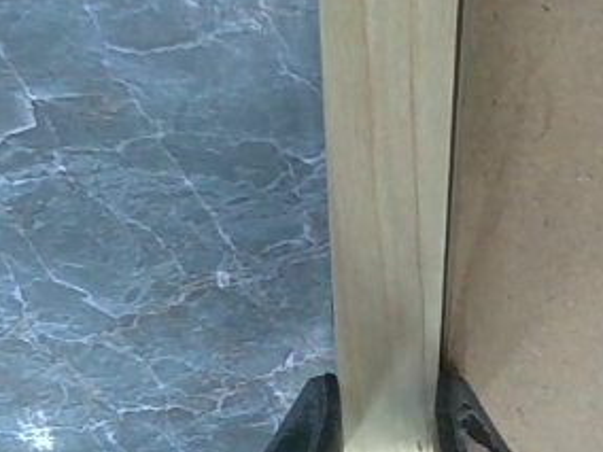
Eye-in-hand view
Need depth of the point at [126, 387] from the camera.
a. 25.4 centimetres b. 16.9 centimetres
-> b
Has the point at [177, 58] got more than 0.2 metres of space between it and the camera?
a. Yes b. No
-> b
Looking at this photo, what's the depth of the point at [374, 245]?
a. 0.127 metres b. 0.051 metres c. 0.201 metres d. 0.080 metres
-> a
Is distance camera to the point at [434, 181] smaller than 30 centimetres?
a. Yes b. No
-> a
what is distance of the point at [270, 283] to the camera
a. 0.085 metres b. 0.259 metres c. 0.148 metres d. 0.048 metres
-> c
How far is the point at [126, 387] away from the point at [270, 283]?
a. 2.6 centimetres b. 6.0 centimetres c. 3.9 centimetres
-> c
